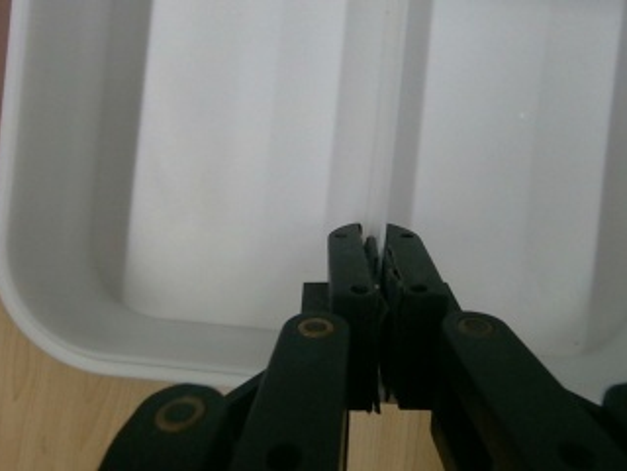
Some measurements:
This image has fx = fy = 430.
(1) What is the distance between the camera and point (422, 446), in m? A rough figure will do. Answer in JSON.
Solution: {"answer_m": 0.27}
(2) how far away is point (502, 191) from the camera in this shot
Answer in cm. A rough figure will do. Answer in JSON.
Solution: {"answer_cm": 19}
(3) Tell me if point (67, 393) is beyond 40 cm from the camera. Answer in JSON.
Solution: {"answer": false}
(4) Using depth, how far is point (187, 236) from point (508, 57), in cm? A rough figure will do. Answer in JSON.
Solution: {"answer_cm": 17}
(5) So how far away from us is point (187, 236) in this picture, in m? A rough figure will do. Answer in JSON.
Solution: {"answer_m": 0.20}
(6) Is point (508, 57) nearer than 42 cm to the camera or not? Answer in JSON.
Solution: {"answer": true}
